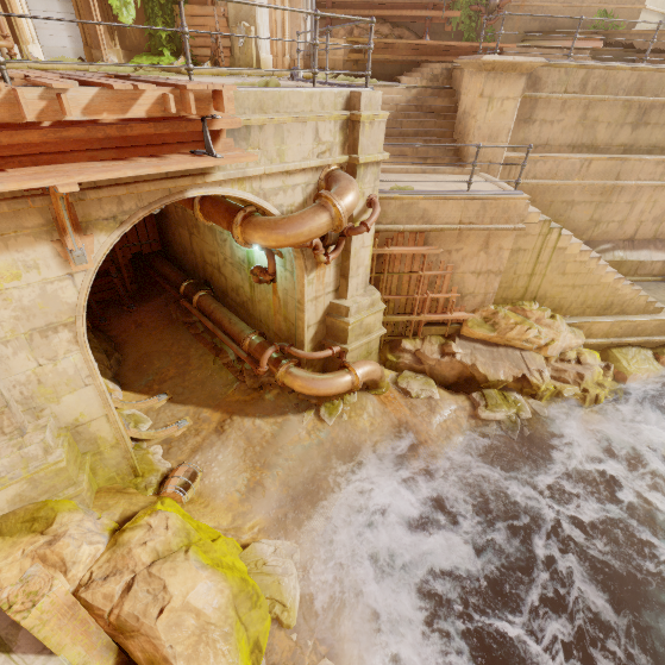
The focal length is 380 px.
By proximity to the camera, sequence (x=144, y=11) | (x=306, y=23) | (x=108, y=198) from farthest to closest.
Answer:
1. (x=306, y=23)
2. (x=144, y=11)
3. (x=108, y=198)

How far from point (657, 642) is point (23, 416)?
10.7 m

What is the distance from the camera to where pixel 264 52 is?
43.4ft

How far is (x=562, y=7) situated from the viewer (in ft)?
49.3

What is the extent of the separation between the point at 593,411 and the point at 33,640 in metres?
12.1

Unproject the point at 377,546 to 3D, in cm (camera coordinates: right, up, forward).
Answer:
(86, -413, 723)

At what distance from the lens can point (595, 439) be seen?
9489 millimetres

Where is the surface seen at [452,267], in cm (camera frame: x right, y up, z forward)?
(298, 161, 956)

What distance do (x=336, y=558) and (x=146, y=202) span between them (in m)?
6.61

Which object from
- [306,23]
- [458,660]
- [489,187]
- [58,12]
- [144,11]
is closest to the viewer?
[458,660]

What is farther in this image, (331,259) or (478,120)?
(478,120)

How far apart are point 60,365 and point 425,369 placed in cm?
808

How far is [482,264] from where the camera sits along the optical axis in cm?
969

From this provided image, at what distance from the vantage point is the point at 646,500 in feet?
27.4

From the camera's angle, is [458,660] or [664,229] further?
[664,229]

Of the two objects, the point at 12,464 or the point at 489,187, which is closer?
the point at 12,464

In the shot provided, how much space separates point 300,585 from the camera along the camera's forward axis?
6.24m

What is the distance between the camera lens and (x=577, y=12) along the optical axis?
1504 centimetres

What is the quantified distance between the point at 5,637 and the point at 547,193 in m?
14.7

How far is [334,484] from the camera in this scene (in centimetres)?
793

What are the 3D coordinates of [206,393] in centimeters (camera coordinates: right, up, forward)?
(-322, -156, 962)

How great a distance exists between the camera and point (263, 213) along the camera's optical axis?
6837 millimetres

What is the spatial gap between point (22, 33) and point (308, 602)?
54.0 feet
